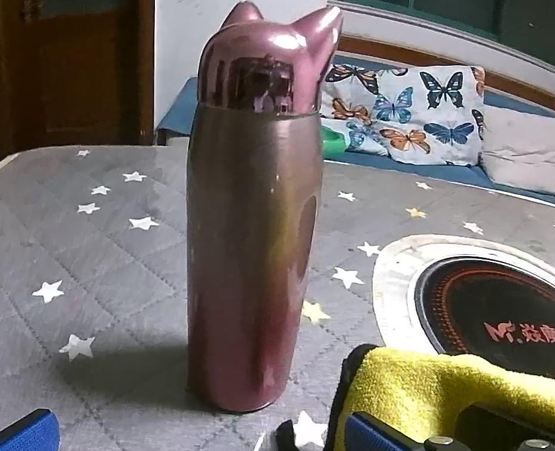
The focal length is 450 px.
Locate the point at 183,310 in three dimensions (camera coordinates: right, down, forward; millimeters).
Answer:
(-63, 57, 293)

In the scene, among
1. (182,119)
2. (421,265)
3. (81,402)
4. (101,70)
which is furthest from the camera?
(101,70)

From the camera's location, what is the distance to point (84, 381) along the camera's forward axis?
0.734 feet

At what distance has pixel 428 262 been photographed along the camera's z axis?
409mm

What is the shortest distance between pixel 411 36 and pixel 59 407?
8.821 feet

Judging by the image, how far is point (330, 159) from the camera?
149.9 cm

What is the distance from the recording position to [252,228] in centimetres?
17.4

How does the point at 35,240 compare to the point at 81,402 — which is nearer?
the point at 81,402

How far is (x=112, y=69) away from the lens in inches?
82.91

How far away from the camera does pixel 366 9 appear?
2.34 meters

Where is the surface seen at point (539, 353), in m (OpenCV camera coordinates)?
(0.222, 0.092, 0.312)

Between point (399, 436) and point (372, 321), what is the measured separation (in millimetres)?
211

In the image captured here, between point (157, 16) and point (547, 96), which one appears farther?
point (547, 96)

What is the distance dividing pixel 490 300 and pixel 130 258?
1.041 ft

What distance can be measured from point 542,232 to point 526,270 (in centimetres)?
13.8

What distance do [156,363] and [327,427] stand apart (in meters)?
0.11

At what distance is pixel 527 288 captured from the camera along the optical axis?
0.40m

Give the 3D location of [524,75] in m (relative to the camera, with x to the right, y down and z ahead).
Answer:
(1.638, -1.040, 2.481)

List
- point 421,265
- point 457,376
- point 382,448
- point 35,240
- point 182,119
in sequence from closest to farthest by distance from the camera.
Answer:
point 382,448 → point 457,376 → point 35,240 → point 421,265 → point 182,119

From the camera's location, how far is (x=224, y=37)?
15.4 cm

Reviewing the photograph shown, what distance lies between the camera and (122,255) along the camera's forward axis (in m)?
0.34

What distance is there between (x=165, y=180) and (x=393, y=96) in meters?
1.57

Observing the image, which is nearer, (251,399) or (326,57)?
(326,57)
